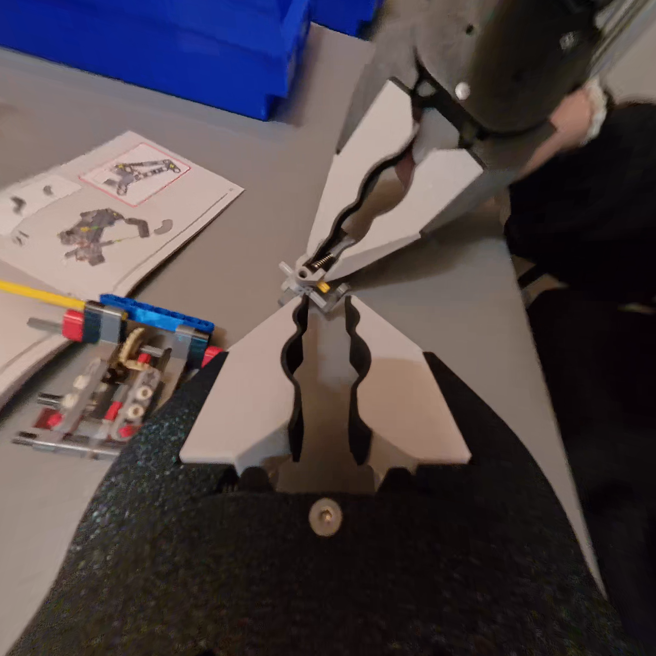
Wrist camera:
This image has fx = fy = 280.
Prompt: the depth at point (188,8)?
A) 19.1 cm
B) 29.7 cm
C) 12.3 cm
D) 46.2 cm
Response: A

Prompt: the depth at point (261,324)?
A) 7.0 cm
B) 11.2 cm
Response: B

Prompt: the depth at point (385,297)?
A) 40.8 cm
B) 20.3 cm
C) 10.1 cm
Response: B

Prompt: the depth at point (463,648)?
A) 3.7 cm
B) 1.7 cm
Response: A

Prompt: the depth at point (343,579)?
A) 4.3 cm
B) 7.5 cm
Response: A

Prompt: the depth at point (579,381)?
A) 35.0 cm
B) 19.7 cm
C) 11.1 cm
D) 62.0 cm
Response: B

